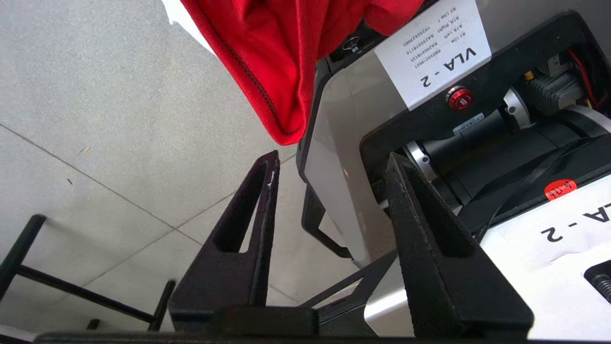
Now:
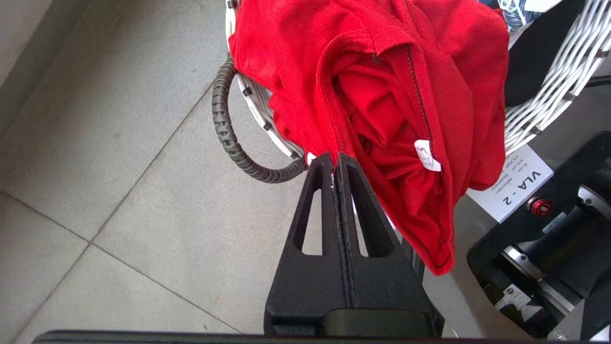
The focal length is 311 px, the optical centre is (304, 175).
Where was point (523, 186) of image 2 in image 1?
[450, 66]
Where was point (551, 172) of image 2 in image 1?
[488, 54]
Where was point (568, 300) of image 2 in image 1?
[449, 205]
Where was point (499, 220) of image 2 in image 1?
[409, 106]
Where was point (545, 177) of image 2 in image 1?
[479, 60]
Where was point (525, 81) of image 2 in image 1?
out of view
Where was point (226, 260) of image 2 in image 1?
[89, 106]
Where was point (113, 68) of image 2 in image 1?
out of view
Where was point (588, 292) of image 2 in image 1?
[469, 199]
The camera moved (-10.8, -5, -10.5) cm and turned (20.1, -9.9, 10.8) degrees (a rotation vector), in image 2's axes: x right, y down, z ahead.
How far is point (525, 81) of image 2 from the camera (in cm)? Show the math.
Same point in image 1: out of view, so can't triangulate
Depth by eye: about 31.9 cm
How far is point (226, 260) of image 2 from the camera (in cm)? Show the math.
Same point in image 1: (89, 106)
Lens distortion: small
Without the rotation = (89, 106) rotated by (-20.1, 9.9, -10.8) degrees = (161, 250)
Parallax in x = 161 - 226 = -65 px
Pixels from centre = 161 - 304 = -143 px
Depth = (focal length * move right - pixels from centre * move ahead) / parallax = (311 * (-10.8) - (-143) * (-10.5)) / (-65) = (-3358.8 - 1501.5) / (-65) = -4860.3 / (-65) = 74.8 cm
